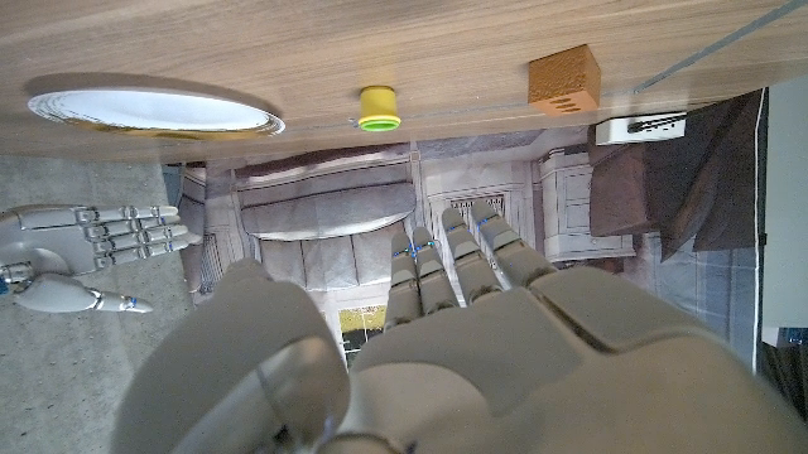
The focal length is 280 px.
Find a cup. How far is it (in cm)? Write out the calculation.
Location: (379, 107)
Opposite edges: (360, 109), (397, 109)
Size in pixels = 397 - 360 = 37 px
Physical size: about 4.6 cm
Depth = focal length * physical size / size in pixels = 280 * 4.6 / 37 = 34.8 cm
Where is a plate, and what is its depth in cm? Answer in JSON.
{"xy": [152, 110], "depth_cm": 37.1}
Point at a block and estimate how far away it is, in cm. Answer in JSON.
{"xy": [563, 80], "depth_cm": 28.9}
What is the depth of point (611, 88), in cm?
42.3
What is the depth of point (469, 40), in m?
0.254
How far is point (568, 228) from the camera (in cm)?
76.3
